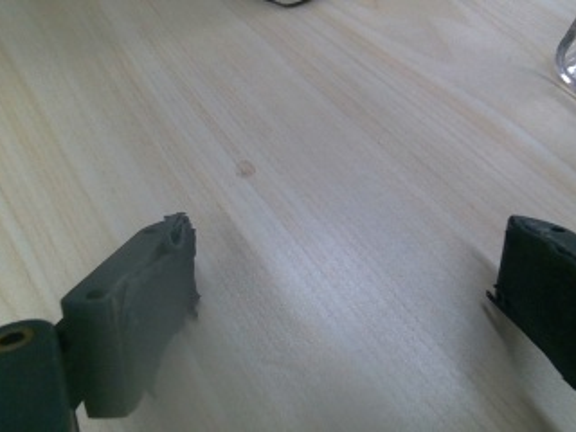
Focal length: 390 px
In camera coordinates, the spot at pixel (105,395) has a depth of 6 centimetres.
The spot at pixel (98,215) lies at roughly 12 centimetres from the camera.
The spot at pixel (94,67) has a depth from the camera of 15 centimetres.
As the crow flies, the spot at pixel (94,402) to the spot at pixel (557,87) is 16 centimetres.
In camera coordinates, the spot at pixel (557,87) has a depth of 13 centimetres.
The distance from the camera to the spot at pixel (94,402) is 6 centimetres.
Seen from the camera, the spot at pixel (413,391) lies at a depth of 9 centimetres.
